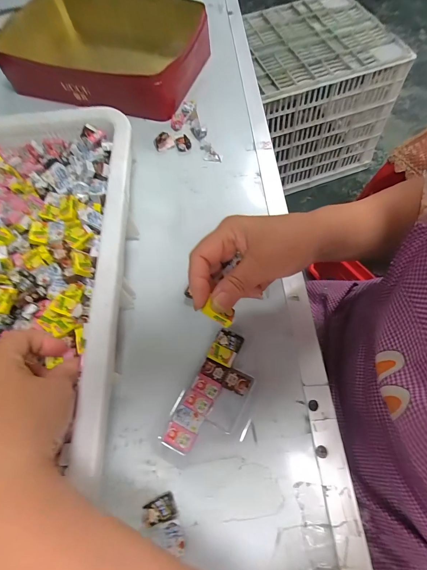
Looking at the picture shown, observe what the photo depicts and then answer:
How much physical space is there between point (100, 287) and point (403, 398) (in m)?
0.26

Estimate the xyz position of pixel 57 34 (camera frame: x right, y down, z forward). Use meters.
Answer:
(-0.273, -0.440, 0.551)

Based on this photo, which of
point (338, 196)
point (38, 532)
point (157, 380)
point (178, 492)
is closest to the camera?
point (38, 532)

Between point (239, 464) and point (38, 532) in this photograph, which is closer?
point (38, 532)

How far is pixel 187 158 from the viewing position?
1.402 feet

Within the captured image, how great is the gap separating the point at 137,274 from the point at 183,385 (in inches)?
5.61

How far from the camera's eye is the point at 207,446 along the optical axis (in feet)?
0.85

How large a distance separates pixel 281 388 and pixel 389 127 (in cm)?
162.0

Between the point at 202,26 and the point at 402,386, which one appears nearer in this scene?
the point at 402,386

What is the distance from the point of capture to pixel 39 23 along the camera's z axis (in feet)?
1.72

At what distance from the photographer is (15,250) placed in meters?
0.31

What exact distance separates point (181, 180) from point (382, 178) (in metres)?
0.48

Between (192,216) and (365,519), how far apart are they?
0.39 metres

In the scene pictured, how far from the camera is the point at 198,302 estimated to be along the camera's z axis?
22.3 centimetres

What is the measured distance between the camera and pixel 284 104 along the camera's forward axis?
922mm

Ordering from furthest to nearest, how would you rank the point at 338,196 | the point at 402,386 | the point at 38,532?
the point at 338,196 > the point at 402,386 > the point at 38,532

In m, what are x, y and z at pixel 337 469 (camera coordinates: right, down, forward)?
(0.108, 0.161, 0.238)

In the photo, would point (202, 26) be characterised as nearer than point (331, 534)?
No

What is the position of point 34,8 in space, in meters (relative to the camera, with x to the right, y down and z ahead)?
(-0.290, -0.449, 0.513)

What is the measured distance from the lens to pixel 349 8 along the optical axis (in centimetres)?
110.1

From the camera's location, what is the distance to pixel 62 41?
1.837ft

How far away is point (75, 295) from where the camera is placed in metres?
0.29

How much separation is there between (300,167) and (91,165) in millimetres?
1002
